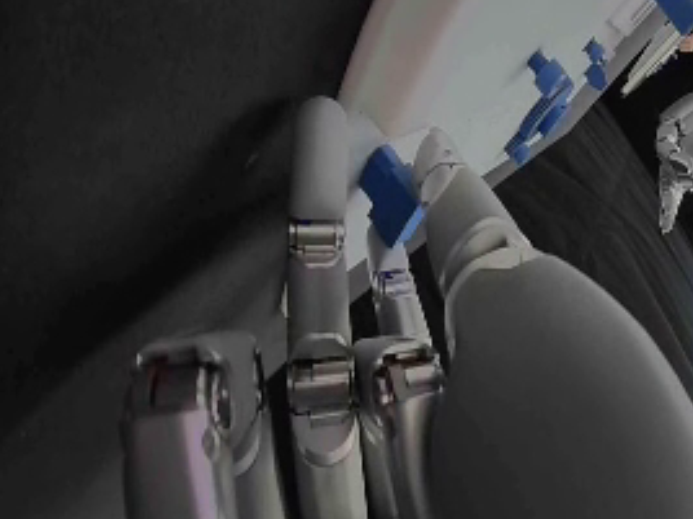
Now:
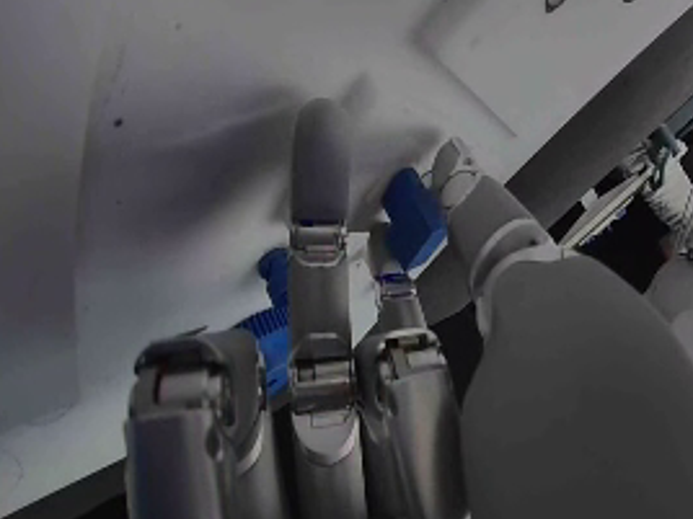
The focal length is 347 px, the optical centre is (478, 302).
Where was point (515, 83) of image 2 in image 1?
out of view
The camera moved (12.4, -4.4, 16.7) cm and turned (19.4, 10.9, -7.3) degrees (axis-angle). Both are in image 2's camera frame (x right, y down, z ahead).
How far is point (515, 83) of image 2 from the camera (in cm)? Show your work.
Match in image 1: out of view, so can't triangulate
Estimated depth ~ 12.7 cm
